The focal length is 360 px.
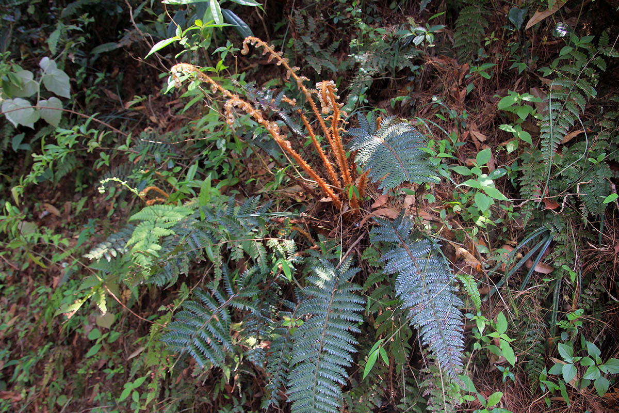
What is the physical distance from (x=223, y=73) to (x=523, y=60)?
178 cm

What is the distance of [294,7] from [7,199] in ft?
9.22

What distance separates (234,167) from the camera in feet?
7.46

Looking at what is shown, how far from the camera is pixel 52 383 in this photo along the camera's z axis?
243 centimetres

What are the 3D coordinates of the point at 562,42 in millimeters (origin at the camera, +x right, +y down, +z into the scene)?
(1240, -807, 1780)

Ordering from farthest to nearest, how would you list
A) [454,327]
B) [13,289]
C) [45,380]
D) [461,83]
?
[13,289]
[45,380]
[461,83]
[454,327]

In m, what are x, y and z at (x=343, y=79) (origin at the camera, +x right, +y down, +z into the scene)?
(0.21, -0.79, 2.26)

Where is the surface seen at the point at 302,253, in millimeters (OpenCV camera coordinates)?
(-34, 231, 1790)

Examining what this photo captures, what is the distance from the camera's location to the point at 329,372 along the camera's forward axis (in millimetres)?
1372

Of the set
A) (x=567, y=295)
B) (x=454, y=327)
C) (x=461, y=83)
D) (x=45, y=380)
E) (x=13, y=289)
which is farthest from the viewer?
(x=13, y=289)

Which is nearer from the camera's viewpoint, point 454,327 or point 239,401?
point 454,327

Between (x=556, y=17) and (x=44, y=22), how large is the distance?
3.63 meters

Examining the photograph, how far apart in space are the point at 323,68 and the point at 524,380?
1973mm

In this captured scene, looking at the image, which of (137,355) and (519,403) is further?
(137,355)

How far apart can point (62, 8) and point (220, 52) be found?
5.02ft

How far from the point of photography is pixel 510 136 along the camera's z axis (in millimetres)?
1864

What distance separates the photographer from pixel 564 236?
1.61 m

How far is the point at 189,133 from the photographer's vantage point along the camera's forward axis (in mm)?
2453

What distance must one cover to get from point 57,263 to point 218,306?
185cm

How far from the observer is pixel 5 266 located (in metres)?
2.94

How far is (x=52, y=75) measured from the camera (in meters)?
2.60

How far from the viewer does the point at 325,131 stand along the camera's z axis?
1.64 m

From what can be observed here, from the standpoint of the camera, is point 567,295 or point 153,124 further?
point 153,124
